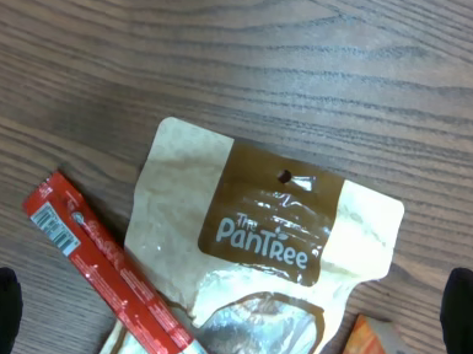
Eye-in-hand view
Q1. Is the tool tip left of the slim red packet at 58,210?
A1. No

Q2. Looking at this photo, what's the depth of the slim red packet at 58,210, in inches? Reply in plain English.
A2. Estimated at 9.1 in.

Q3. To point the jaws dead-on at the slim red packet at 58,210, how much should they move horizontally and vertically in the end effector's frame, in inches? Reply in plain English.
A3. Move 3.8 in left and 2.4 in down.

